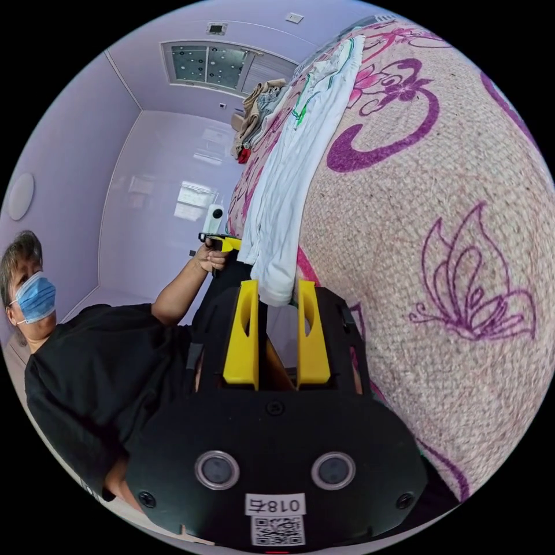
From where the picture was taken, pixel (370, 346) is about 9.1 cm away.
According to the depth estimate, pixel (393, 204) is 7.0 cm from the camera.
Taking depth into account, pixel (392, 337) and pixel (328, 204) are 10.8 cm apart.
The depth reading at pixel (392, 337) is 7.7 cm.
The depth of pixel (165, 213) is 207.4 cm.
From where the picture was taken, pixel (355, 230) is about 9.8 cm away.
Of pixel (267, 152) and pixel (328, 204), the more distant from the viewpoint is pixel (267, 152).
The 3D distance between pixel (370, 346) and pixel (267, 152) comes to 59.8 cm.
